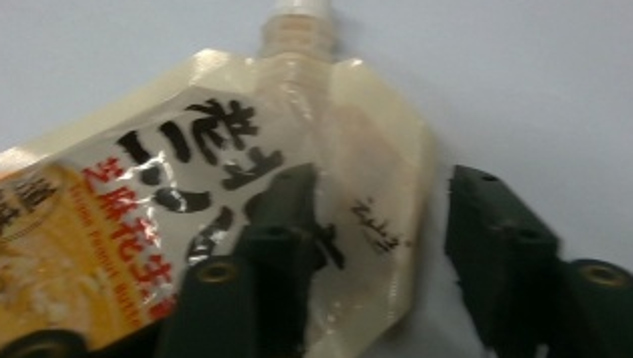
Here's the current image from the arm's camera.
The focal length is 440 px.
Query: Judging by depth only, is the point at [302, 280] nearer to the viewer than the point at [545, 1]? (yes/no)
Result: yes
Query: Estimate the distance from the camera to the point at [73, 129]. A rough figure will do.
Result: 14 cm
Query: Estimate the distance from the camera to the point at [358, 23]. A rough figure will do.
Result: 15 cm
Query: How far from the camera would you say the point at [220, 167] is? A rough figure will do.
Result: 11 cm
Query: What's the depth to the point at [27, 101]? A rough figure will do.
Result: 14 cm
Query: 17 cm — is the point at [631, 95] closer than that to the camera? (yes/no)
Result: yes
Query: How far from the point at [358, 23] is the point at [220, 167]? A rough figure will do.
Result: 7 cm
